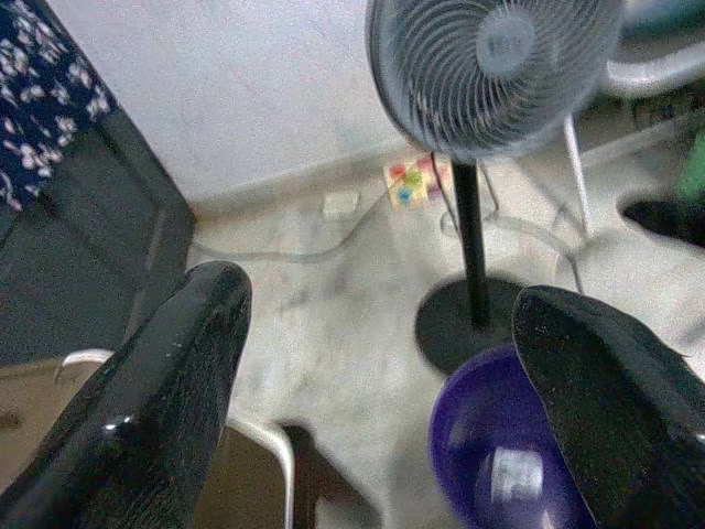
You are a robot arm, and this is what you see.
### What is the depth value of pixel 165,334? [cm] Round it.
around 7 cm

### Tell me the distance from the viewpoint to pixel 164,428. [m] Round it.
around 0.06 m

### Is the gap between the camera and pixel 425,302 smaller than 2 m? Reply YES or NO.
YES

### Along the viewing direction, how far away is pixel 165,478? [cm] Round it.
around 6 cm

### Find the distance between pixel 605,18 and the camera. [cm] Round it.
around 44 cm

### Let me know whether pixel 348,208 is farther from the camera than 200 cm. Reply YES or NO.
NO

